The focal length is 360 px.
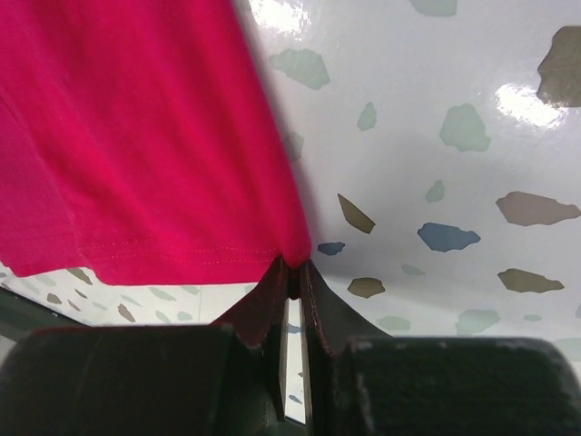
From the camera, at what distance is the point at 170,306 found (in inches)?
8.48

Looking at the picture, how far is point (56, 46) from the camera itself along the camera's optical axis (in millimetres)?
110

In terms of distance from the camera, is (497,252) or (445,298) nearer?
(497,252)

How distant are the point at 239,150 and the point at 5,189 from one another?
5.37 inches

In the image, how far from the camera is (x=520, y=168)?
9.6 cm

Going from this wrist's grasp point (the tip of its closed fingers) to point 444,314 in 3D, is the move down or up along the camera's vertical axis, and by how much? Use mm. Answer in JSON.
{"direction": "down", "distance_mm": 19}

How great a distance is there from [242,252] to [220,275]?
21 mm

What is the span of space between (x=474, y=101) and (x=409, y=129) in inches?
0.68

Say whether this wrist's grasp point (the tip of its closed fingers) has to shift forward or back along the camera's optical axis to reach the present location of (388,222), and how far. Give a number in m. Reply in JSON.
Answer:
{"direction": "back", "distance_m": 0.027}

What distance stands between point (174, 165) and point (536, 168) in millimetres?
113

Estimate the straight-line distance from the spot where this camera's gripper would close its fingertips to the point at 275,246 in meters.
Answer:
0.015

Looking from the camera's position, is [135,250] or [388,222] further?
[135,250]

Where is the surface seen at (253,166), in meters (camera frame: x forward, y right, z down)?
(0.117, -0.014, -0.019)

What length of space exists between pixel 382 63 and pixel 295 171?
1.74 inches

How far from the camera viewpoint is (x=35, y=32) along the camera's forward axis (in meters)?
0.108

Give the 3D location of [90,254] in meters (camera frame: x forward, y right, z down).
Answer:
(0.174, -0.102, 0.015)

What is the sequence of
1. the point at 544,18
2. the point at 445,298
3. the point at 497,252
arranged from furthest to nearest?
1. the point at 445,298
2. the point at 497,252
3. the point at 544,18

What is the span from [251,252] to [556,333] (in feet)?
0.392

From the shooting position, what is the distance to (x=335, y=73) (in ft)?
0.312

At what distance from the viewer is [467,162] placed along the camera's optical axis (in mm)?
99

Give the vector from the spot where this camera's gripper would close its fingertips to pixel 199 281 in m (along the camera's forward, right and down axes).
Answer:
(0.017, -0.044, 0.009)

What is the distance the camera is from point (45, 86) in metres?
0.125

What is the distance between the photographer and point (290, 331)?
0.085 m

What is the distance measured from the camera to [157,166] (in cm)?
13.0

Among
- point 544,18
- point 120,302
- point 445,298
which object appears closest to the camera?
point 544,18

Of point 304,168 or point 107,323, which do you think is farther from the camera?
point 107,323

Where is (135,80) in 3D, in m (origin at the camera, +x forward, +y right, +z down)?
(0.111, -0.051, -0.045)
